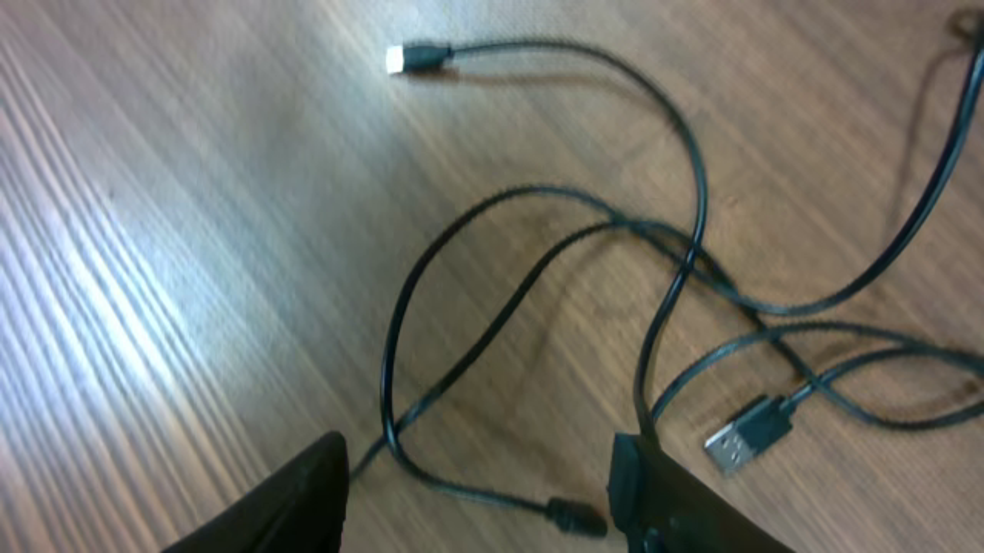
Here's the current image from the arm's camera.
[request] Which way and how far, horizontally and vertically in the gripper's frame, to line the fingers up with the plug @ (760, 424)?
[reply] right: 97mm and down: 51mm
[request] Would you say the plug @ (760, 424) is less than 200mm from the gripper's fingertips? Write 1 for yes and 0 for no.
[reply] 1
